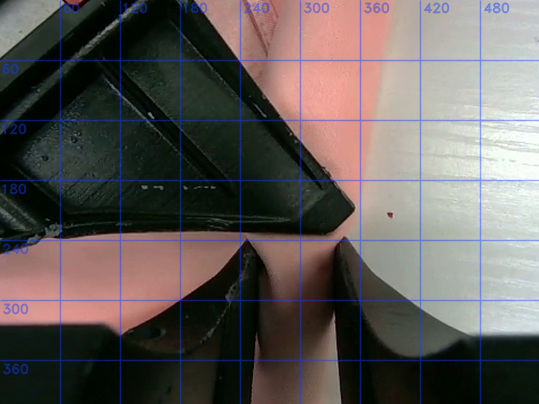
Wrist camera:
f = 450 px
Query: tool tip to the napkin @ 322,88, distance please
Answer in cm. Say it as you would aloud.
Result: Five centimetres.
